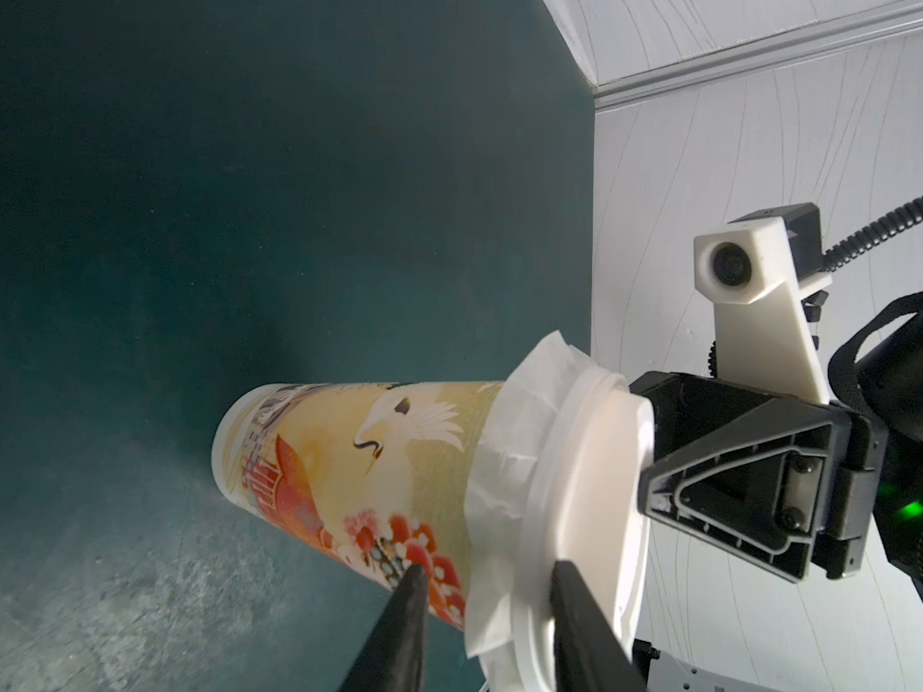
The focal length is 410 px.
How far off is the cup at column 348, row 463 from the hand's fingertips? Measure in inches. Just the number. 2.5
